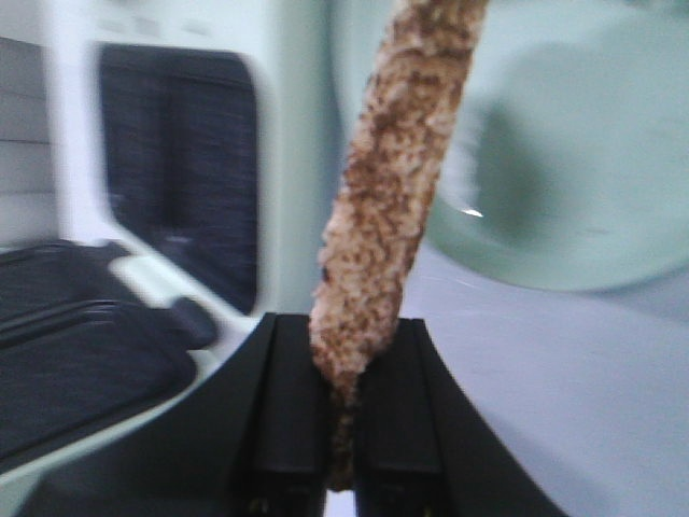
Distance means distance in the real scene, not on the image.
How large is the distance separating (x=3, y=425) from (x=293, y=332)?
20.4 cm

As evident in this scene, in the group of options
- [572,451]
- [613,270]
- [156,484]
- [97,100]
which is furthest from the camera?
[97,100]

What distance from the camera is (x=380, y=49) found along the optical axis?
3.41 inches

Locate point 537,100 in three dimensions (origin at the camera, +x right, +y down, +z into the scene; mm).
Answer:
(73, -50, 200)

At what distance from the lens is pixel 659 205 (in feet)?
0.571

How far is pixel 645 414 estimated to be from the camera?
0.190 metres

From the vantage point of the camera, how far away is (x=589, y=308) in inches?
7.89

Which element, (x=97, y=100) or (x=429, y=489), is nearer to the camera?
(x=429, y=489)

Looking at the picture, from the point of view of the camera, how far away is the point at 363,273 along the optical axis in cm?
9.2

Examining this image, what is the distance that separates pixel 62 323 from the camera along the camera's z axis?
12.23 inches

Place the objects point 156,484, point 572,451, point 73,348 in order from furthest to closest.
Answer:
1. point 73,348
2. point 572,451
3. point 156,484

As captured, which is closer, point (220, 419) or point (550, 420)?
point (220, 419)

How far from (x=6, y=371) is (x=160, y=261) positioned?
0.363 ft

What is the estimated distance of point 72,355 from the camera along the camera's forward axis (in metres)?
0.281

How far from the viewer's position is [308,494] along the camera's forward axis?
0.074 metres

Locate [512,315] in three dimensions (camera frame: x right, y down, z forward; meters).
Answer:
(0.071, 0.034, 0.225)

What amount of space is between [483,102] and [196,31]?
15.3 centimetres

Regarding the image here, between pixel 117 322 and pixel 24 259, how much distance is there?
0.133 meters

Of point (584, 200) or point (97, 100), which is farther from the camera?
point (97, 100)

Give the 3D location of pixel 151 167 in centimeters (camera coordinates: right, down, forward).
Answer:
(-12.8, -4.4, 34.9)

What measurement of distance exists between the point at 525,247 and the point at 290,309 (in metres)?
0.135

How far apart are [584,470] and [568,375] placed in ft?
0.124

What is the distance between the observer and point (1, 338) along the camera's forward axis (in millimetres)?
298
